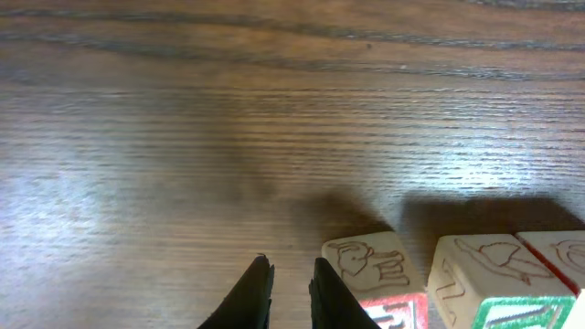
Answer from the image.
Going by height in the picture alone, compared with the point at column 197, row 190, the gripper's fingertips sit lower.
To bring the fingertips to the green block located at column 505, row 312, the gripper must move 7 cm to the right, 1 cm down and 1 cm back.
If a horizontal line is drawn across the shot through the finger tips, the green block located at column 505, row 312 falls below it.
